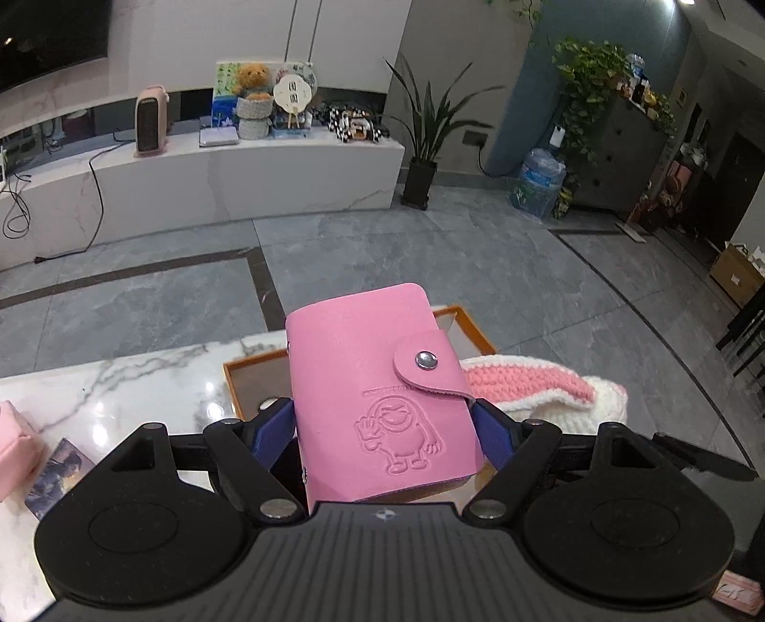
**Question:** Please check if the pink card wallet at [381, 389]'s width goes beyond 10 cm.
**Answer:** no

**Question:** What's the range from the camera to the pink card wallet at [381, 389] in centimetres? Just the number.
**Answer:** 13.8

